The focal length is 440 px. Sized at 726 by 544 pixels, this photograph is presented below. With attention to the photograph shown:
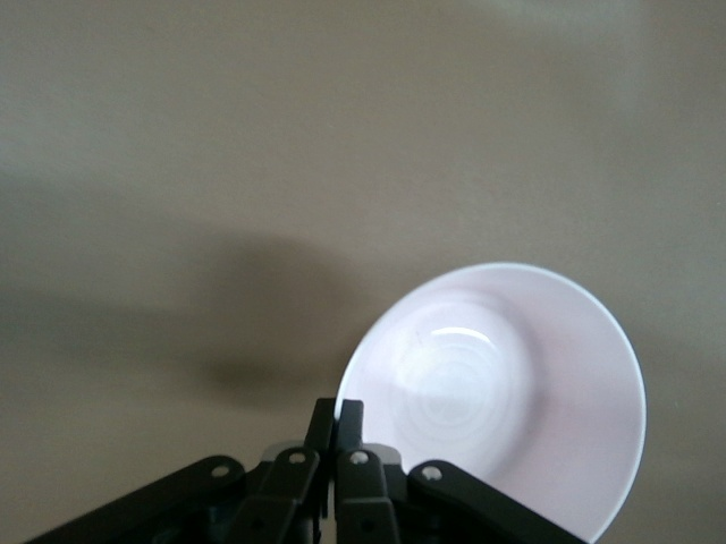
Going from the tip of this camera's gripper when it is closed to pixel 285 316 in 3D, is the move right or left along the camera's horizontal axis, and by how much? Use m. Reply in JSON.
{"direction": "left", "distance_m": 0.046}

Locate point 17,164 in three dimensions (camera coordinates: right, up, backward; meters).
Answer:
(-0.208, 0.067, -0.260)

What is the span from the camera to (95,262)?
0.276 m

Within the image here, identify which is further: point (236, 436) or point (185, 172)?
point (236, 436)

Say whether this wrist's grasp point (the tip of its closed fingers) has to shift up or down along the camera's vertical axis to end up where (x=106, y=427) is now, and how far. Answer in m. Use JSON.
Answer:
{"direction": "down", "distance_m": 0.038}

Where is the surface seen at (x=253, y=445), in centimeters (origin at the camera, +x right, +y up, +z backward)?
(-8.1, -12.1, -31.4)

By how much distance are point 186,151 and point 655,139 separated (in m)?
0.364

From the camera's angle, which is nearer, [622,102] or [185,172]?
[185,172]

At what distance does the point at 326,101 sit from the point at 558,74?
0.593ft

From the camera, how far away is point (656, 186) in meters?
0.366

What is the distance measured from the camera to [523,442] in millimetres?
194

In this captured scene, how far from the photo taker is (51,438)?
0.282 meters

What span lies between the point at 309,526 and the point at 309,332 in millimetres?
202

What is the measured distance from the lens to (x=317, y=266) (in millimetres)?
309

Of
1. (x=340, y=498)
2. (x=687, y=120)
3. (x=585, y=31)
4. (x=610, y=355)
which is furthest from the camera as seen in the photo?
(x=687, y=120)

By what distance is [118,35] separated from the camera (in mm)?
263

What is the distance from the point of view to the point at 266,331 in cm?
30.6

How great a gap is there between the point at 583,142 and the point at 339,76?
0.198 metres

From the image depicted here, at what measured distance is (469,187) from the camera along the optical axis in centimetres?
32.7

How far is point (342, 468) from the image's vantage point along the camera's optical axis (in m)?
0.116

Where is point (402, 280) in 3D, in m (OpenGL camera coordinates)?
(0.026, -0.003, -0.324)

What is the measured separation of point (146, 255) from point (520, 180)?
27.2cm

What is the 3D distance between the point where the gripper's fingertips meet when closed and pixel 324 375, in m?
0.157

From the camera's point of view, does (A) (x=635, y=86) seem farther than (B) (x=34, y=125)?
Yes

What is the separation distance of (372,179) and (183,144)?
0.414 feet

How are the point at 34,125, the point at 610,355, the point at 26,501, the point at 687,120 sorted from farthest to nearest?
the point at 687,120
the point at 26,501
the point at 34,125
the point at 610,355

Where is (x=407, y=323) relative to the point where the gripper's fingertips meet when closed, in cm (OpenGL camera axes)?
(2.8, 4.2, -2.7)
